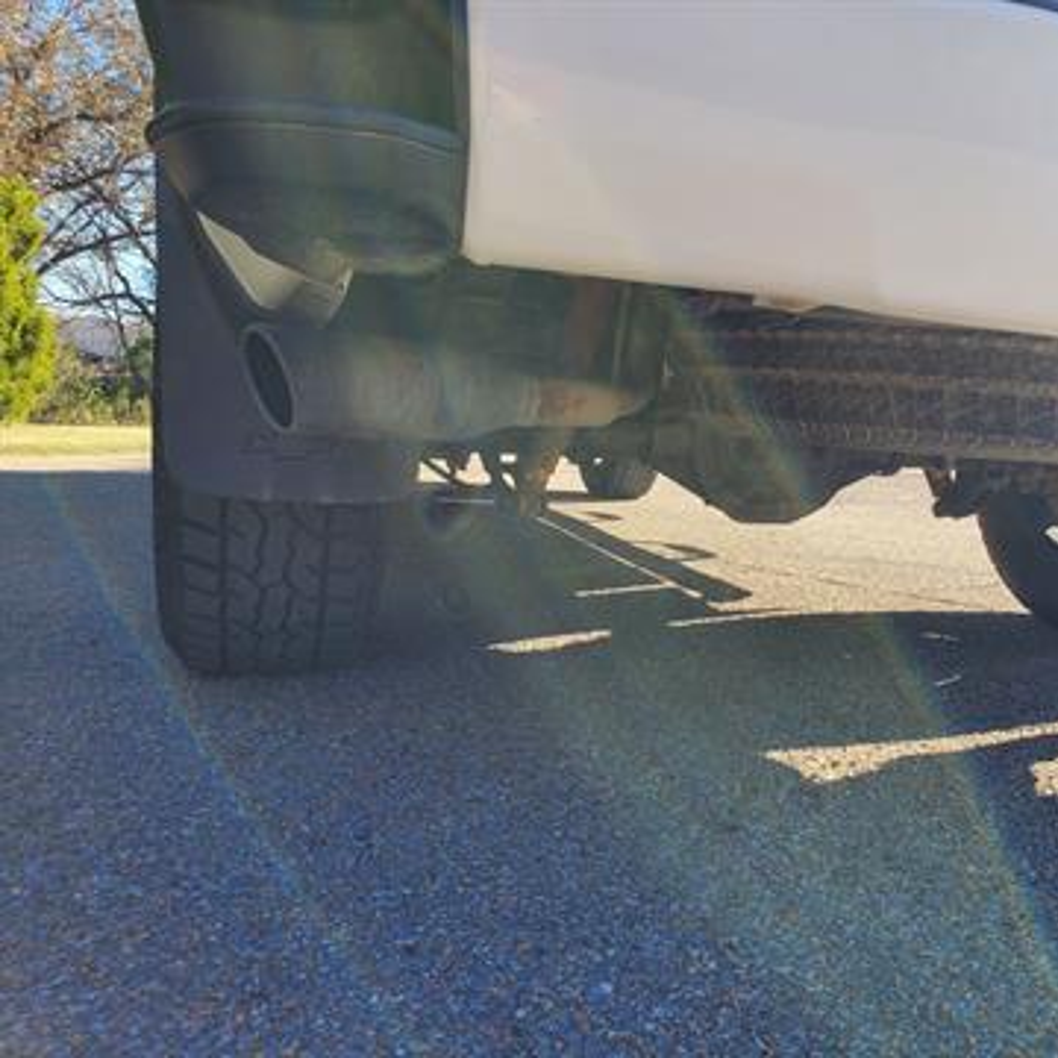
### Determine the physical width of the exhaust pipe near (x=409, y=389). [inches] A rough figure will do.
~4 in

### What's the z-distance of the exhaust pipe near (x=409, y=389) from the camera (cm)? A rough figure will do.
~154 cm

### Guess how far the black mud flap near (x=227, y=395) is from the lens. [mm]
~1776 mm

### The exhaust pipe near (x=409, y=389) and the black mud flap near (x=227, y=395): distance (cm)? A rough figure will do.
~36 cm

